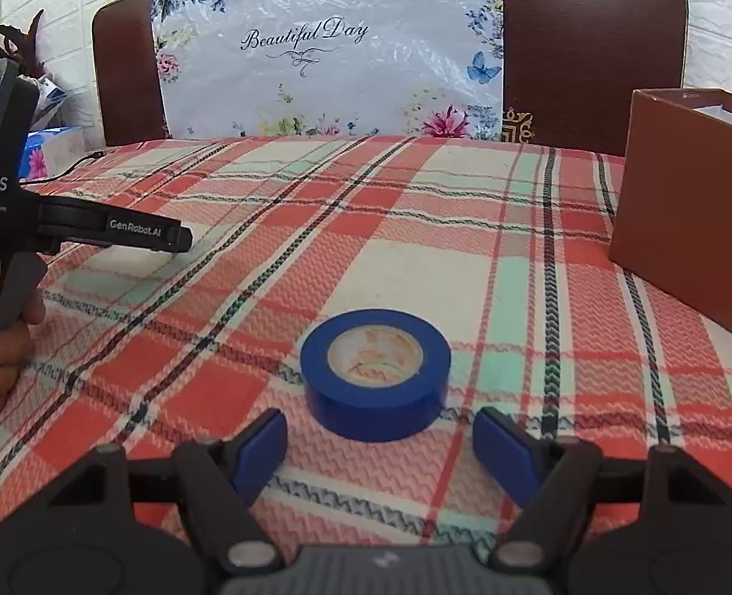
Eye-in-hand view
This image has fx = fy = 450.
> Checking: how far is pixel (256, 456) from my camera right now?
Approximately 11.0cm
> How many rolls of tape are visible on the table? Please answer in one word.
One
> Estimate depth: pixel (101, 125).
Approximately 65.4cm
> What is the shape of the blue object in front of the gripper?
It is ring-shaped, with a round opening in its centre.
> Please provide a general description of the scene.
A blue roll of tape rests on a table covered with a red, white, green and black plaid cloth, with the gripper's blue-tipped jaws in the foreground. A second black device is partly visible on the left, and a reddish-brown box stands on the right. Behind the table are dark brown chair backs and a white floral covering bearing the words "Beautiful Day".
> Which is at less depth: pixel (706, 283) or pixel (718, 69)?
Pixel (706, 283)
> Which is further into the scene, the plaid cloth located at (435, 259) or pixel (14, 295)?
The plaid cloth located at (435, 259)
